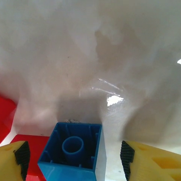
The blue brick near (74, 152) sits 0.3 in from the gripper's fingertips.
